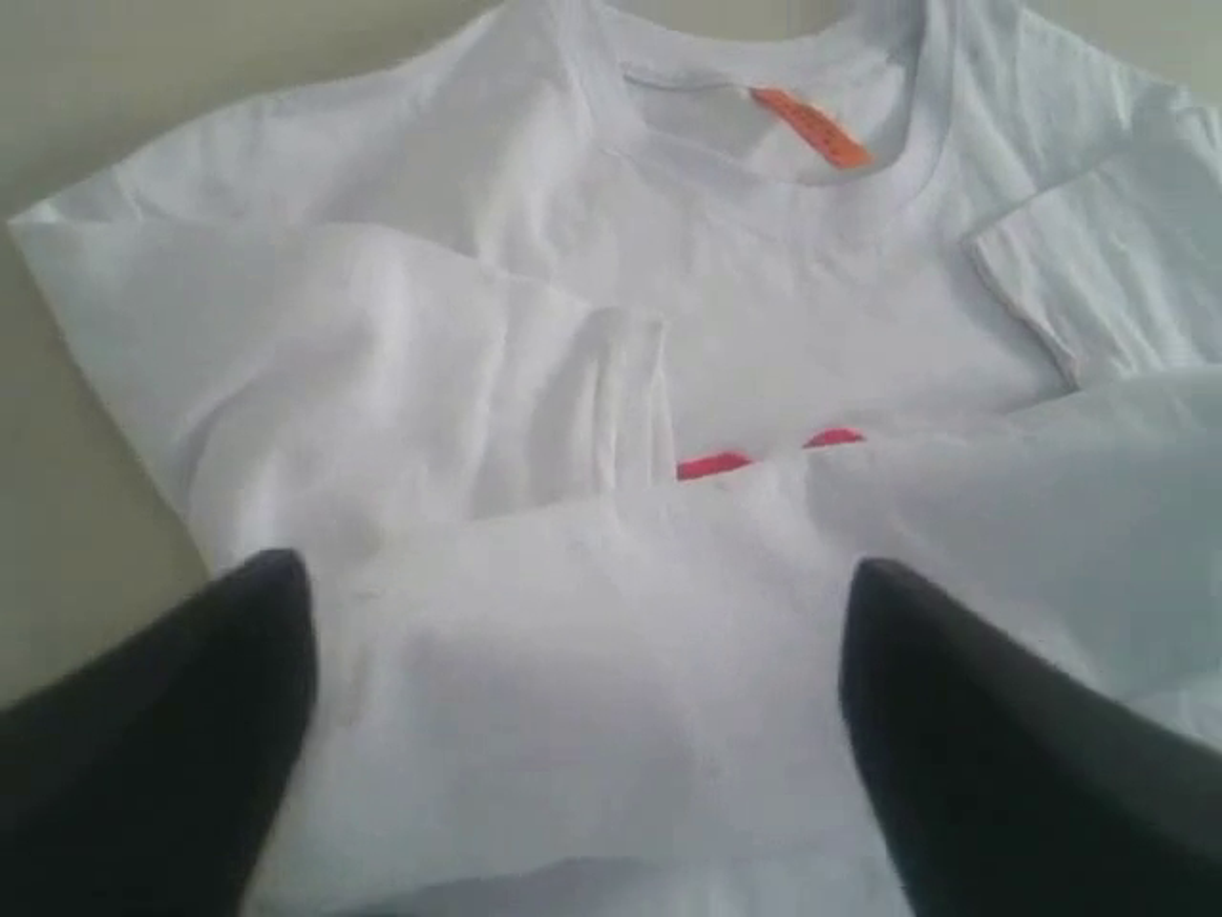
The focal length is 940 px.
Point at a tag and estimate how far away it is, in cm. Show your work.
Position in the image: (812, 127)
Endpoints: (765, 88), (860, 165)
Span in the image = sqrt((860 - 765)^2 + (165 - 88)^2) = 122 px
Actual span: about 4.6 cm
Distance = focal length * actual span / span in the image = 940 * 4.6 / 122 = 35.4 cm
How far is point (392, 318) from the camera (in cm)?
26.0
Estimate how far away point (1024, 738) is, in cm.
8.0
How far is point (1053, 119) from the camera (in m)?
0.41
